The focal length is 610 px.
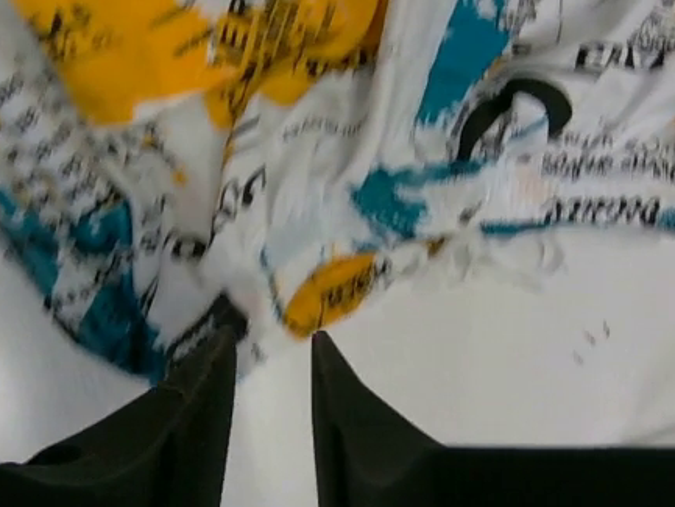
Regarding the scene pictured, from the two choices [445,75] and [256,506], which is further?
[256,506]

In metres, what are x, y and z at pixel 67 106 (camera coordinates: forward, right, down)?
(0.199, -0.090, -0.049)

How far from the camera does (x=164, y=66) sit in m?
0.203

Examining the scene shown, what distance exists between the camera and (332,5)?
0.207 meters

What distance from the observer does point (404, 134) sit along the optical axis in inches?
8.94

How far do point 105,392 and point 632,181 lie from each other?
0.823ft

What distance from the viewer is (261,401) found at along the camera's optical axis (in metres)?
0.293

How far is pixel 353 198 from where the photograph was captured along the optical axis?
227 mm

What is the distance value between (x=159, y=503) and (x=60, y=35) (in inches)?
6.76

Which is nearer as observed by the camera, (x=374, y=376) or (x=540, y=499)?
(x=540, y=499)

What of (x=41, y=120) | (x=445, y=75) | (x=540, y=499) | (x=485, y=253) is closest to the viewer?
(x=540, y=499)

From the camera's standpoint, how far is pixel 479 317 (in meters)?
0.319

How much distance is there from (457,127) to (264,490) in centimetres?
20.7

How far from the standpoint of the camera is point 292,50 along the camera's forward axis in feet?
0.691

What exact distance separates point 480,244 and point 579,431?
6.38 inches

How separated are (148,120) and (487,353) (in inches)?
8.41

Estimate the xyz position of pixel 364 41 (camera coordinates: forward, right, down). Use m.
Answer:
(0.217, 0.009, -0.075)

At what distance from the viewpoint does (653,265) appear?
350 millimetres

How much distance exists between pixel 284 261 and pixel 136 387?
9.8cm

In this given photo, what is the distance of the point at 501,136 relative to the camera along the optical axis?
0.792ft

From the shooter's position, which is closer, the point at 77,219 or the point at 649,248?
the point at 77,219

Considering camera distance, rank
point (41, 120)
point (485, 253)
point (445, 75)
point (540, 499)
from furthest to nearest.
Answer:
1. point (485, 253)
2. point (445, 75)
3. point (41, 120)
4. point (540, 499)

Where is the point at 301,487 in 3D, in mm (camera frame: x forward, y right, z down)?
(323, -19, 125)
